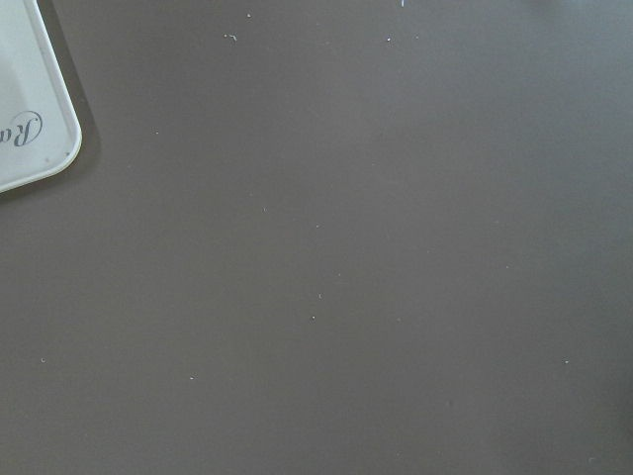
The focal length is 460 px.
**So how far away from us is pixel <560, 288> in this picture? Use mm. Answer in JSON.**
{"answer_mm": 417}

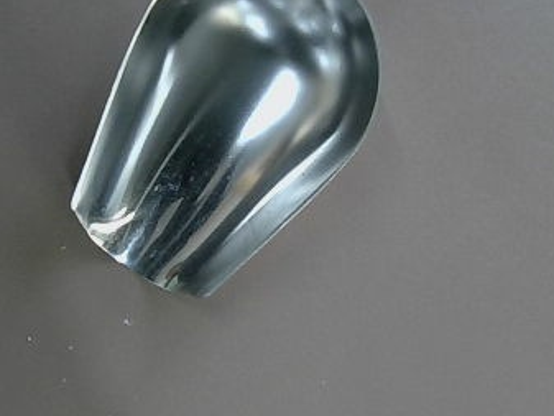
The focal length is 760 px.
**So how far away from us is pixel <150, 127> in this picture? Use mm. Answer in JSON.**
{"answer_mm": 305}

